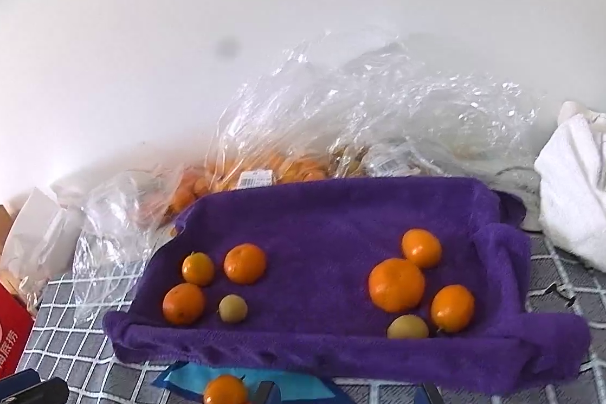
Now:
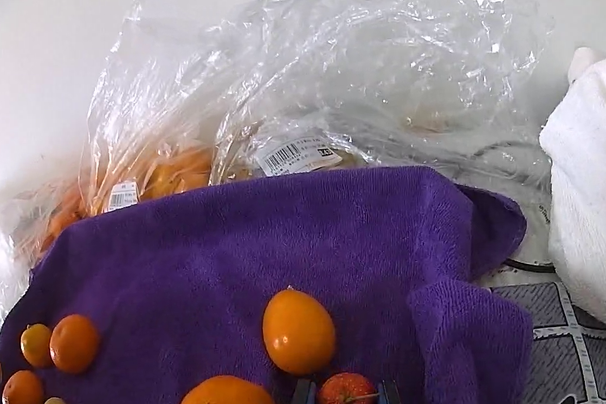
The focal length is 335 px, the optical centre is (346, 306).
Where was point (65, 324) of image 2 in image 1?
[242, 248]
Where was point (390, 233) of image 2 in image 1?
[455, 212]
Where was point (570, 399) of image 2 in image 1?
[555, 284]
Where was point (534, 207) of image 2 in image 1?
[531, 202]
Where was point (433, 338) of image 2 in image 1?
[489, 245]
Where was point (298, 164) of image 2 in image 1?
[398, 172]
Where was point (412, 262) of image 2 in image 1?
[469, 225]
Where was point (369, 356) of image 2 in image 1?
[454, 264]
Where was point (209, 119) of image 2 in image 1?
[324, 136]
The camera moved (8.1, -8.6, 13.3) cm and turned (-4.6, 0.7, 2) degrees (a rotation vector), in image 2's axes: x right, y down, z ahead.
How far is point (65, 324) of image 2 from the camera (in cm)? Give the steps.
Same point in image 1: (242, 248)
Lens distortion: too large to triangulate
Estimated depth ≈ 16.1 cm
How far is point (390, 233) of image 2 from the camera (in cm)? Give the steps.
Same point in image 1: (455, 212)
Lens distortion: too large to triangulate
Estimated depth ≈ 18.5 cm
